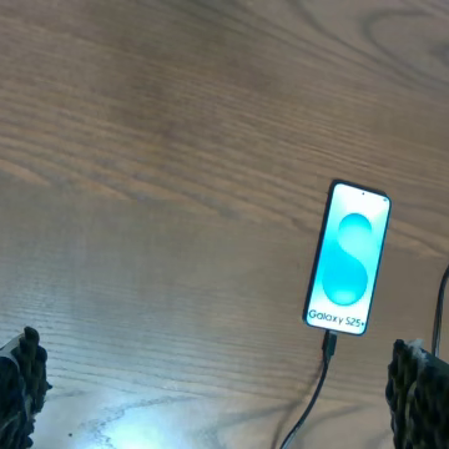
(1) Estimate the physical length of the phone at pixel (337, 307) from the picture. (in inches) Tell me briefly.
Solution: In real life, the phone at pixel (337, 307) is about 6.3 in long.
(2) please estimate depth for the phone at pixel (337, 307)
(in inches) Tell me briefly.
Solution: From where the picture was taken, the phone at pixel (337, 307) is about 17.2 in away.
